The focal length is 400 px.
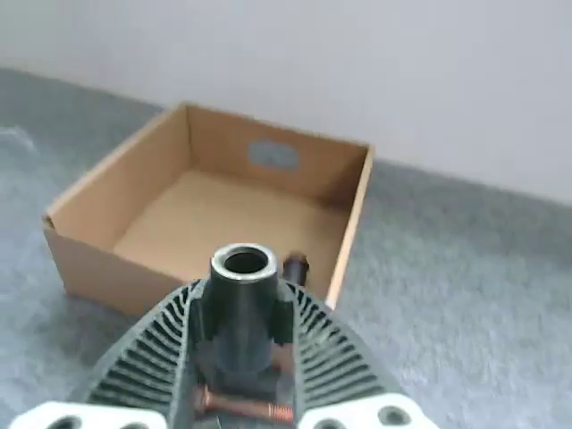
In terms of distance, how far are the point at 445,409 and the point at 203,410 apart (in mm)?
145

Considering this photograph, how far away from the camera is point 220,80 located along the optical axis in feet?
1.53

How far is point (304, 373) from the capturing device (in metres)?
0.09

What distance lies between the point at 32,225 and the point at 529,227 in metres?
0.46

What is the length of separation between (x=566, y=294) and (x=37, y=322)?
1.318ft

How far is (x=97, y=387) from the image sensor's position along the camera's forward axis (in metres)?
0.08

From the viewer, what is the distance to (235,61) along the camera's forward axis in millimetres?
448

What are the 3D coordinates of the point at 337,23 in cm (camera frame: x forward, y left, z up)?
(39.6, -5.5, 17.8)

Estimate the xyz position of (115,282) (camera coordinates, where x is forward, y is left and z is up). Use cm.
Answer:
(26.4, 10.7, -4.9)

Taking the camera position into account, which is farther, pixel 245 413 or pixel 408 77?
pixel 408 77

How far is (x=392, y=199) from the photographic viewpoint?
421 millimetres

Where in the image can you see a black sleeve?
(243,268)

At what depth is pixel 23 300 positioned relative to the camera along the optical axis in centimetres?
29.6

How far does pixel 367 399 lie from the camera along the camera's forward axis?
0.252 ft

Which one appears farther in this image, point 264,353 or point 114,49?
point 114,49

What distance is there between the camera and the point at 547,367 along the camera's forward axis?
0.27 meters

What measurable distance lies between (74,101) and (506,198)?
52.8 cm

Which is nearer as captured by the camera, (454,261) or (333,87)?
(454,261)
